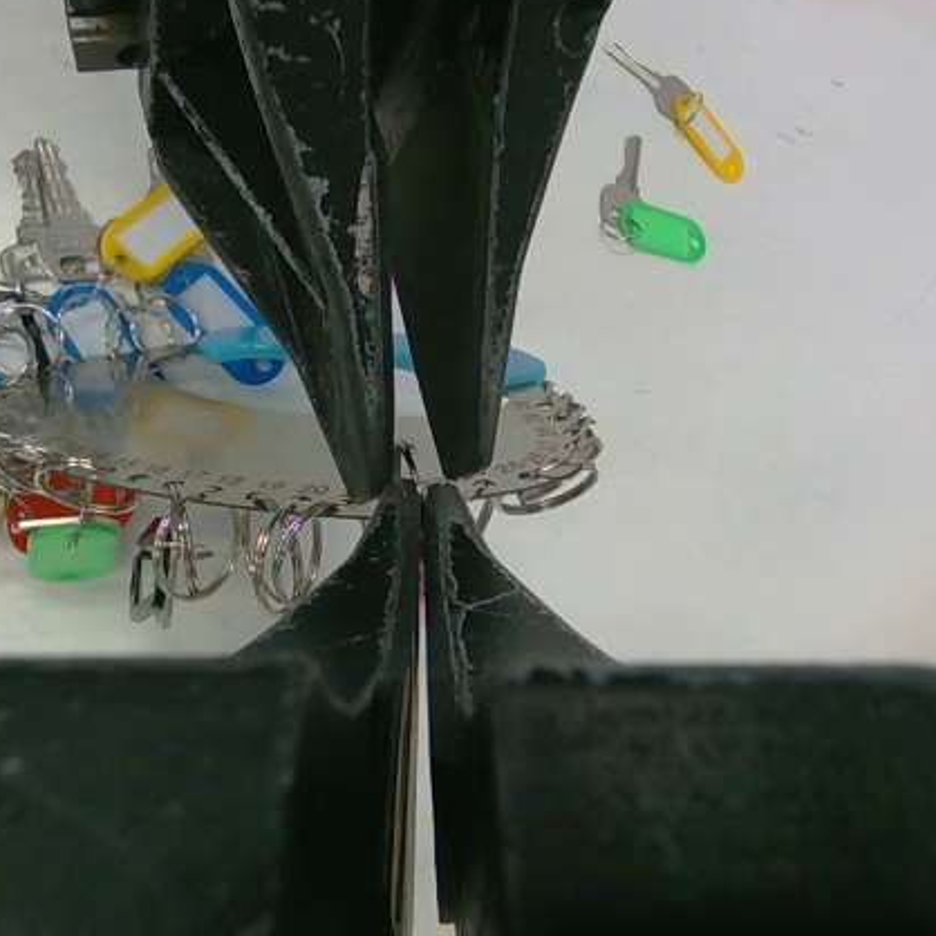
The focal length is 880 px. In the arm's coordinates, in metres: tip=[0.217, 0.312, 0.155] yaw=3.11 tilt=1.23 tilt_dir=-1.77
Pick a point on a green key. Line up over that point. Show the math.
Green key: at (66, 554)
Where the gripper would land: (229, 581)
Offset right in the picture ≈ -0.050 m
Offset up in the picture ≈ 0.001 m
Picture right, in the arm's axes = (cos(yaw), sin(yaw)) = (cos(3.11), sin(3.11)) = (-1.000, 0.032)
Picture up, in the arm's axes = (-sin(yaw), cos(yaw)) = (-0.032, -1.000)
Move = offset right * picture right + offset up * picture up = -0.050 * (-1.000, 0.032) + 0.001 * (-0.032, -1.000) = (0.050, -0.003) m
Goal = tip + move = (0.217, 0.312) + (0.050, -0.003) = (0.267, 0.309) m
Length of the move = sqrt(0.050^2 + (-0.003)^2) = 0.050 m
Lined up before moving (within 0.02 m)? 0.050 >= 0.02, so no
